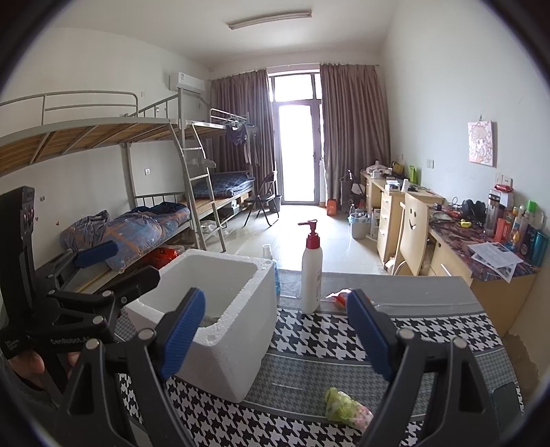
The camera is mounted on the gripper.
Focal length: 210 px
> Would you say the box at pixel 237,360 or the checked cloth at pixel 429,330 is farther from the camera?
The checked cloth.
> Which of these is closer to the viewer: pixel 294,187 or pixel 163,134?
Pixel 163,134.
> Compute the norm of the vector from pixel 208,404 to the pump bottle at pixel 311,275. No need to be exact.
289 millimeters.
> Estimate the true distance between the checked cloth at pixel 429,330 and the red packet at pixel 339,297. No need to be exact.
218 millimeters.
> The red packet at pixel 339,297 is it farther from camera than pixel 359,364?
Yes.
